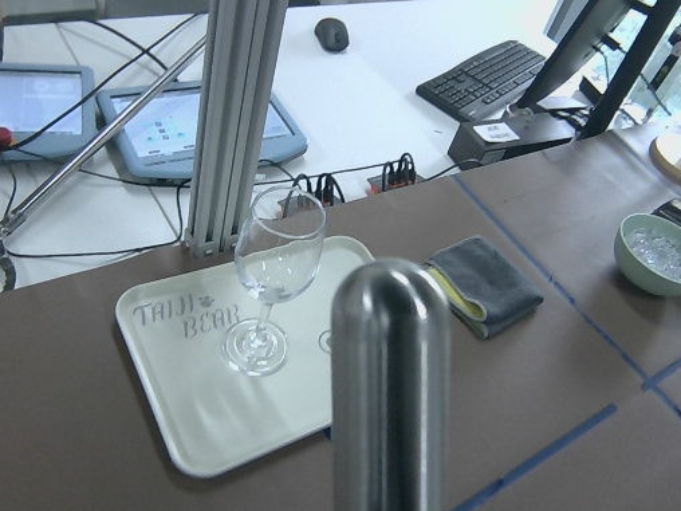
**Question:** Give me the range from the camera to the surface at (148, 144).
**Answer:** From the lens, the surface at (148, 144) is about 95.4 centimeters away.

**Question:** Give me the range from the camera to the surface at (467, 352).
**Answer:** From the lens, the surface at (467, 352) is about 71.9 centimeters away.

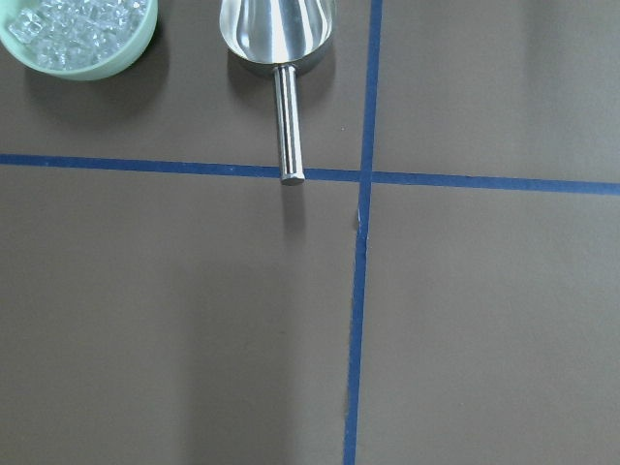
**Question:** Give me the range from the camera to the surface at (354, 59).
**Answer:** From the lens, the surface at (354, 59) is about 40.1 centimeters away.

**Question:** Give me the range from the camera to the surface at (385, 103).
**Answer:** From the lens, the surface at (385, 103) is about 39.6 centimeters away.

